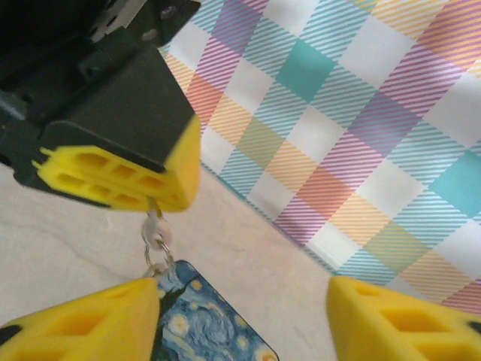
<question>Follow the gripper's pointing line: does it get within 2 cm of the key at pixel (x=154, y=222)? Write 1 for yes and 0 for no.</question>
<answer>0</answer>
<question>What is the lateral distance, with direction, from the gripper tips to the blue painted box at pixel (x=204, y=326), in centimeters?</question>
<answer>left 3.9 cm</answer>
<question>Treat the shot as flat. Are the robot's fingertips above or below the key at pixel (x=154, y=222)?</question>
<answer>below</answer>
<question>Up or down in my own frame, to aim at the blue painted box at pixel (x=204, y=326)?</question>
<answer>down</answer>
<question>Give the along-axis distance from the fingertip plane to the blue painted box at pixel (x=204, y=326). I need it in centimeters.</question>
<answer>approximately 15.6 cm</answer>
